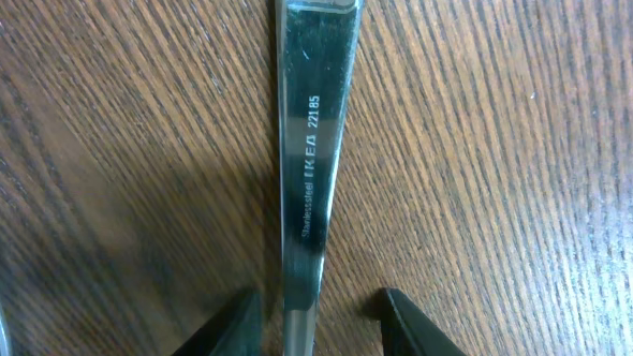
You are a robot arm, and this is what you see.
I'd like the distance from the camera to the flat steel handle at (311, 146). [cm] Tell me briefly. Depth: 7.6 cm.
Measure the straight-line distance from pixel (78, 89) to the flat steel handle at (311, 146). [cm] Tell me briefly. About 5.2 cm.
depth check: pixel (205, 282) beyond pixel (229, 41)? yes
depth of pixel (4, 161)
[cm] Tell me briefly. About 8.2 cm from the camera.
For the log: distance between pixel (402, 20) and pixel (475, 327)? [cm] Tell me briefly. Straight line: 8.6 cm.
What depth does the camera see pixel (475, 327) at? [cm] Tell me briefly. Around 10.0 cm.
